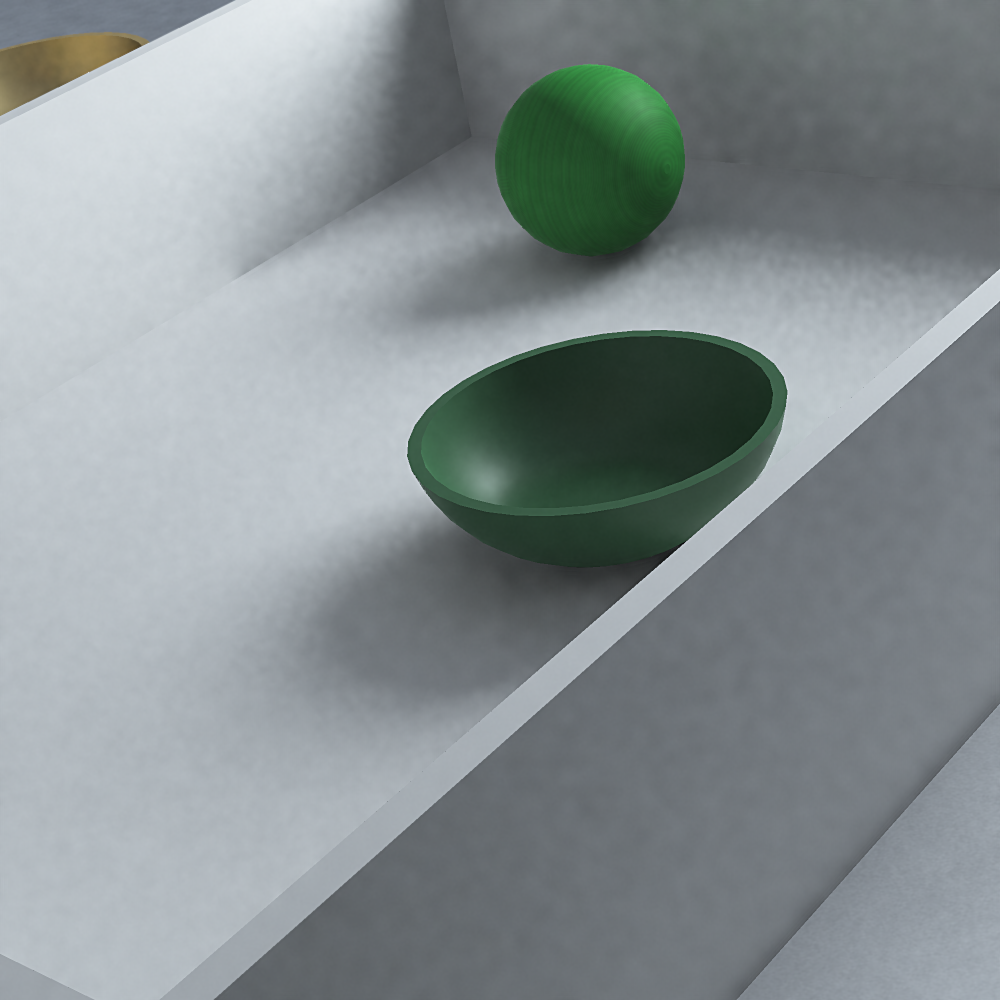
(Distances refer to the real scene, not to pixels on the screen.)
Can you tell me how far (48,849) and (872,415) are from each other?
17.5 cm

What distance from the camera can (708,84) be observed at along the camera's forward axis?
0.64m

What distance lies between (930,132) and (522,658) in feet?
0.77

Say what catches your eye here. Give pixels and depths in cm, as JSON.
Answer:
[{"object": "bowl", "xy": [600, 444], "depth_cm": 49.9}]

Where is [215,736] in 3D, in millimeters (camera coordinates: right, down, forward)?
(-56, 46, 436)

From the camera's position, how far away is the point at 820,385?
1.695ft

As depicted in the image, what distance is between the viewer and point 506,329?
0.58 m

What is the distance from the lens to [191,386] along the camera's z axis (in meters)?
0.58

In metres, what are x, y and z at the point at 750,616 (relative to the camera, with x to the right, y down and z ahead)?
(0.037, 0.017, 0.331)

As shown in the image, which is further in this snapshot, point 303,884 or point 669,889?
point 669,889

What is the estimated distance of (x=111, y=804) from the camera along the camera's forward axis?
423 mm

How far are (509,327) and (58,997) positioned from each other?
33.7cm

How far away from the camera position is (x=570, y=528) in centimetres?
43.7

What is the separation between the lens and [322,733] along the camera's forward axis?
43.0 cm

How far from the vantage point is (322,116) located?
0.66m

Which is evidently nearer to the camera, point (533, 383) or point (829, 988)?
point (829, 988)

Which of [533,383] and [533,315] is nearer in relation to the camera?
[533,383]

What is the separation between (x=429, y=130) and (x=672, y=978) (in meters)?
0.41
